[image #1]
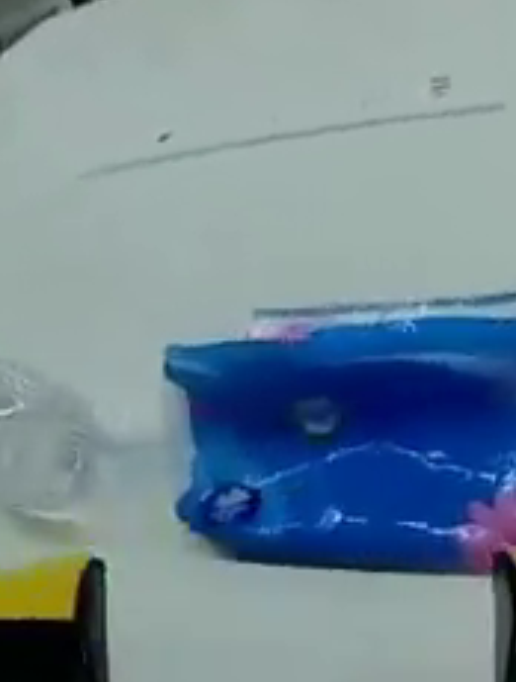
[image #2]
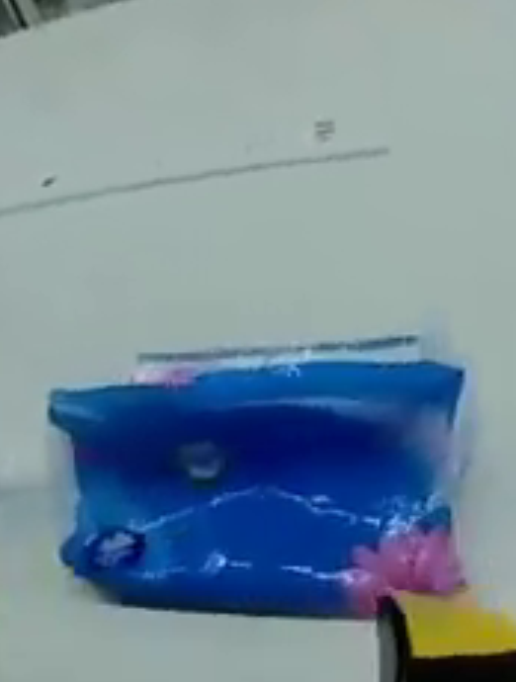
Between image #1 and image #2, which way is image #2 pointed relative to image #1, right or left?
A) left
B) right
B

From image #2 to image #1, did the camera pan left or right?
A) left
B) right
A

